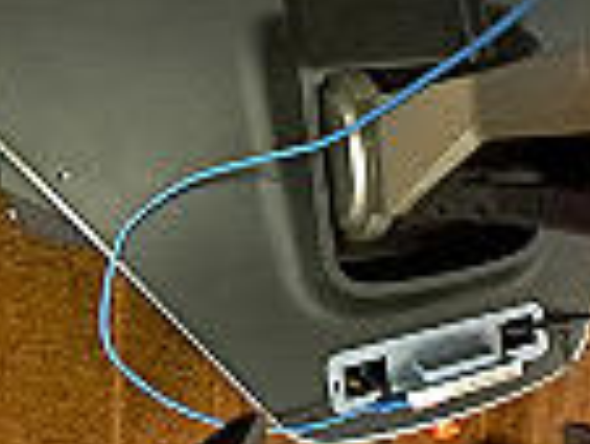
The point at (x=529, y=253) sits 405 millimeters from the camera.
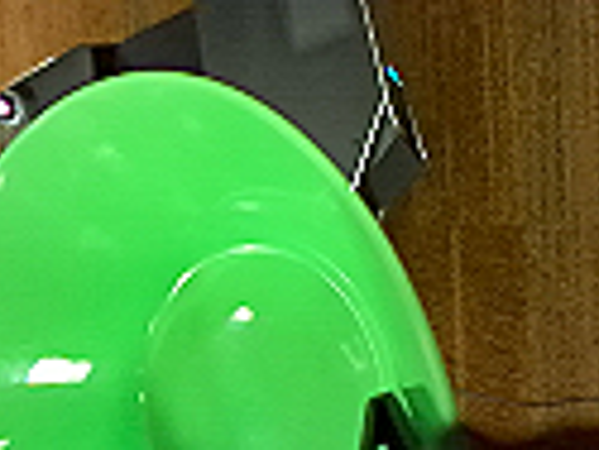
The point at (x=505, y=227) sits 705 millimeters from the camera.
